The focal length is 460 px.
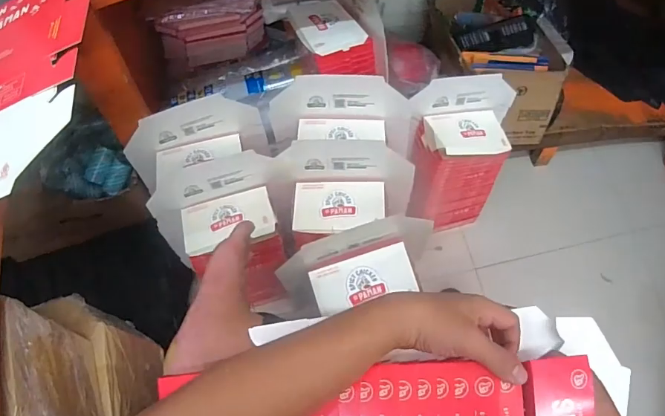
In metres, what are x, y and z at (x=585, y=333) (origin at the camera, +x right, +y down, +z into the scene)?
(0.285, 0.127, 0.442)

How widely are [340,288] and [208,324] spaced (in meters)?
0.290

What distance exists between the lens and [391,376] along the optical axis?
0.375m

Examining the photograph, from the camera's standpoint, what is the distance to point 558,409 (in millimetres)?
327

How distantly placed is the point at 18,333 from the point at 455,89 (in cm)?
88.1

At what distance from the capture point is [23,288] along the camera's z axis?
3.633 feet

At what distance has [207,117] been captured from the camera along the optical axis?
0.897 meters

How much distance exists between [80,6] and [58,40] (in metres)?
0.059

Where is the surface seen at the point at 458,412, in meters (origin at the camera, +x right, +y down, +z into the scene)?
(0.110, 0.169, 0.351)

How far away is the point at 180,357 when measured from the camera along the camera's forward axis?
1.714ft

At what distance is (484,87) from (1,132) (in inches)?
34.03

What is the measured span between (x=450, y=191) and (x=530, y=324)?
0.578 metres

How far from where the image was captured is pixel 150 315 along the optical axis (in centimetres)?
112.7

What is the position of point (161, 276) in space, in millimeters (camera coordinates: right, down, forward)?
(-440, 168, 1118)

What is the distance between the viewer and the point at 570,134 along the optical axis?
1.237 metres

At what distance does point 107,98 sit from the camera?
73.4 cm

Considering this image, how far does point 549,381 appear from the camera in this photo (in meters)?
0.338
